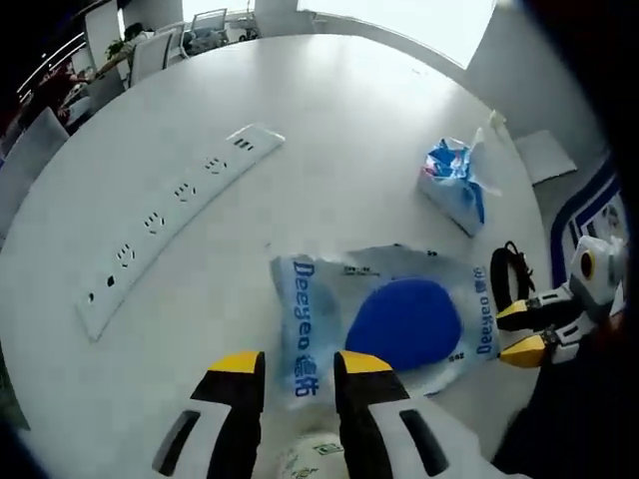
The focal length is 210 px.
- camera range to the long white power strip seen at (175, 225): 165 mm
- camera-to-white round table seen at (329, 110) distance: 239 mm
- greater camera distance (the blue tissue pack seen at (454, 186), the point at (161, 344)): The blue tissue pack seen at (454, 186)
